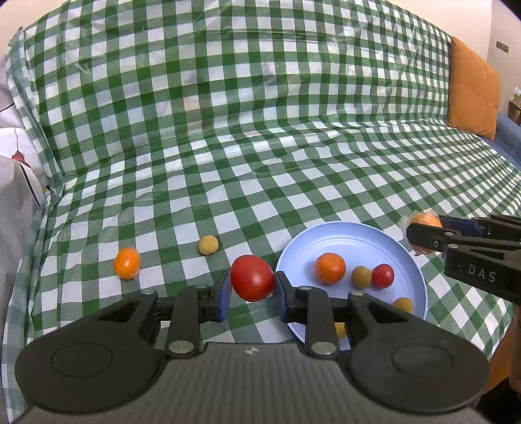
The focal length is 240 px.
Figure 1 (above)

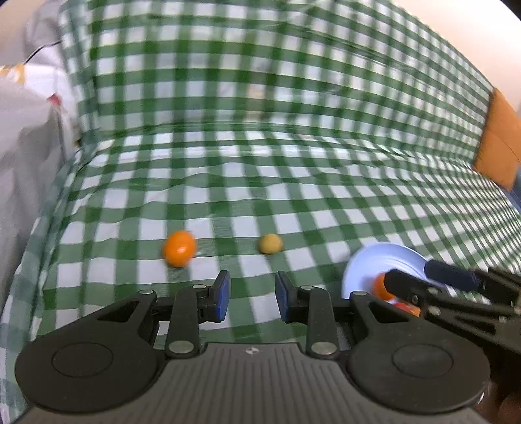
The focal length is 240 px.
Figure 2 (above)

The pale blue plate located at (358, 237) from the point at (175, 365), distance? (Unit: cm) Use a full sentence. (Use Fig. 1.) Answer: The pale blue plate located at (358, 237) and the point at (175, 365) are 32.5 centimeters apart.
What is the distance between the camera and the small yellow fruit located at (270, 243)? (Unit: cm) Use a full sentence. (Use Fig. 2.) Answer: The z-distance from the camera to the small yellow fruit located at (270, 243) is 30.3 centimeters.
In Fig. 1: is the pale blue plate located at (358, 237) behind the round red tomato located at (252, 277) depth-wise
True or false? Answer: true
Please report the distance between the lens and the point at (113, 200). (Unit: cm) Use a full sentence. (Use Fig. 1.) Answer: The camera sees the point at (113, 200) at a depth of 38.5 centimeters.
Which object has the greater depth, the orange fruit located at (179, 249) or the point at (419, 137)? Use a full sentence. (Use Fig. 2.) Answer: Of the orange fruit located at (179, 249) and the point at (419, 137), the one farther from the camera is the point at (419, 137).
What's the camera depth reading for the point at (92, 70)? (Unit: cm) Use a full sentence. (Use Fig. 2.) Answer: Seen from the camera, the point at (92, 70) lies at a depth of 31.6 centimeters.
